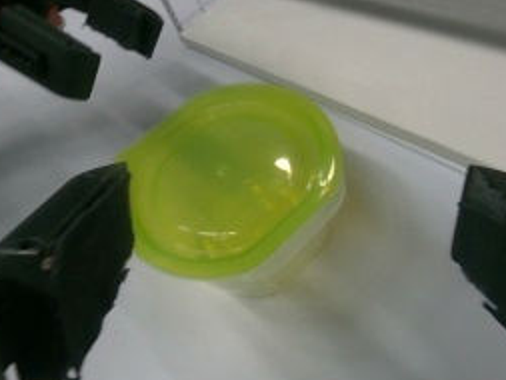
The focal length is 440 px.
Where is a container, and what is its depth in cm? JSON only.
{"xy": [235, 179], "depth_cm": 19.6}
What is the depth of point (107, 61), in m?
0.412
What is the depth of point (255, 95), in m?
0.217
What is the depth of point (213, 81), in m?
0.341
